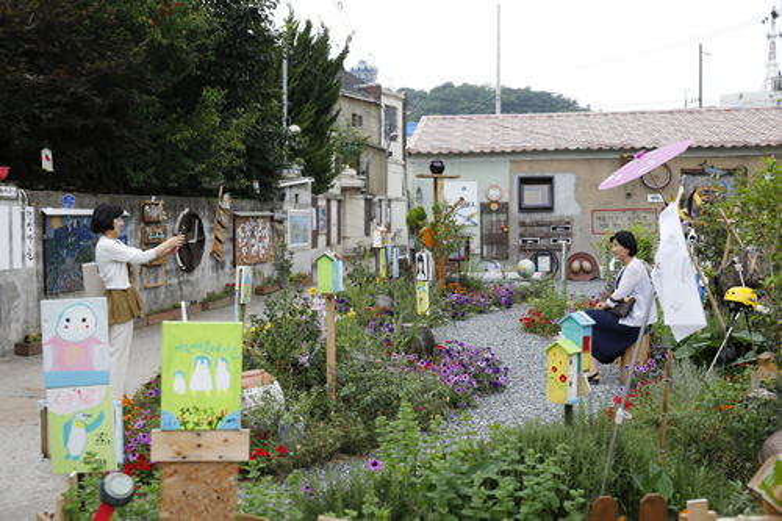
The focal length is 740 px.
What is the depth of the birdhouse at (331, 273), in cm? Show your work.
Opposite edges: (328, 251), (330, 294)
Actual size: about 38.2 cm
Size in the image = sqrt((330 - 328)^2 + (294 - 251)^2) = 43 px
Distance = focal length * actual size / size in the image = 740 * 38.2 / 43 = 657.4 cm
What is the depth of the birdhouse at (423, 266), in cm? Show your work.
Opposite edges: (422, 251), (422, 281)
Actual size: about 39.3 cm
Size in the image = 281 - 251 = 30 px
Distance = focal length * actual size / size in the image = 740 * 39.3 / 30 = 969.4 cm
